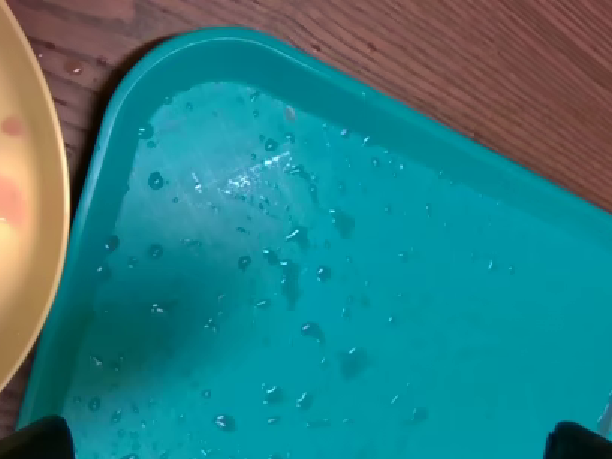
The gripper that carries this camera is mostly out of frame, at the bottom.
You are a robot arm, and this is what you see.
I need to line up with the light blue plate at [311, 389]. How far sideways in centimetres? 0.2 cm right.
In the approach direction, what's the distance between the fingertips and the light blue plate in centimetres? 10.7 cm.
